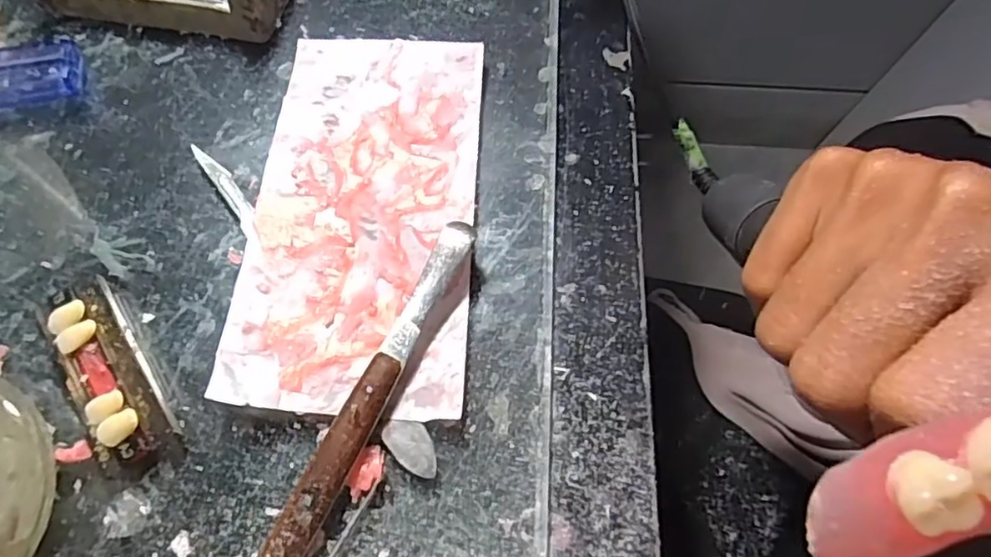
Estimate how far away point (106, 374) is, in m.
0.181
